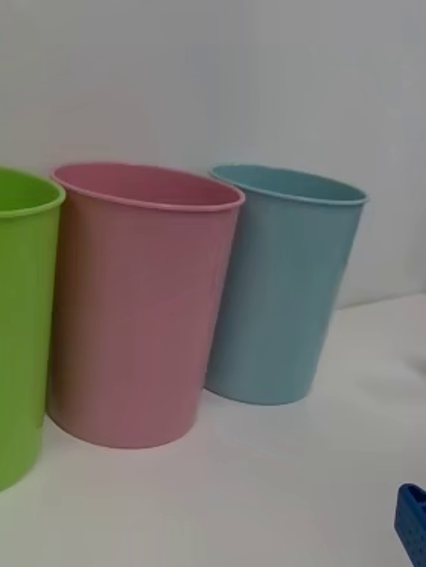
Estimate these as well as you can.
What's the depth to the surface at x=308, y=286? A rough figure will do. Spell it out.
fifty-nine centimetres

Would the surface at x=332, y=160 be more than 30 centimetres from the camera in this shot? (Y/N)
Y

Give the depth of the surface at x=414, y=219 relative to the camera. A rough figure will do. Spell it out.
ninety-nine centimetres

